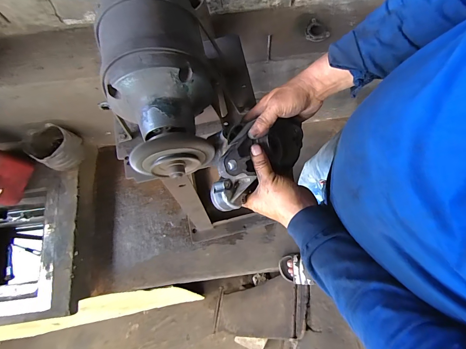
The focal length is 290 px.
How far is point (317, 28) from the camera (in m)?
0.943
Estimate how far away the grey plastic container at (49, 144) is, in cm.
118.7
